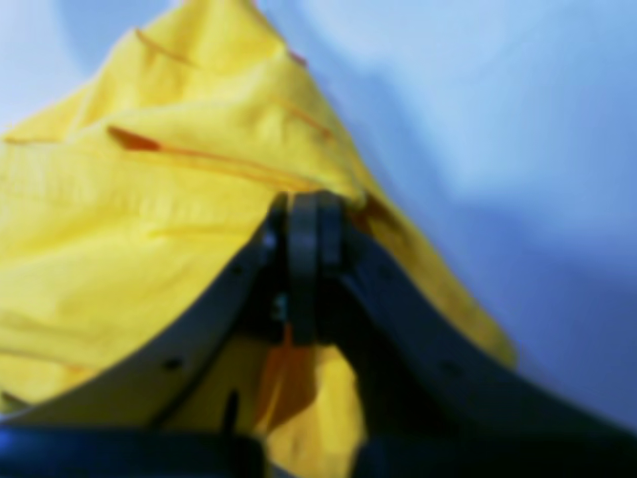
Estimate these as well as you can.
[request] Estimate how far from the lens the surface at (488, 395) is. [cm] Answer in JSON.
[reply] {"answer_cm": 5.4}
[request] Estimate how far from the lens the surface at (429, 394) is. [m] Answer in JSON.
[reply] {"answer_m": 0.054}
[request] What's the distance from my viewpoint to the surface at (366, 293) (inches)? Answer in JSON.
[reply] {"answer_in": 3.0}
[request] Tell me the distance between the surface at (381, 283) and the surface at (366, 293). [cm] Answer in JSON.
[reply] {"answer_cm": 0.4}
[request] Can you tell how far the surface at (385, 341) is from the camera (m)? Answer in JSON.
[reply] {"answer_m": 0.067}
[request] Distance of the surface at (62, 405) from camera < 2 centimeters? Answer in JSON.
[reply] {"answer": false}
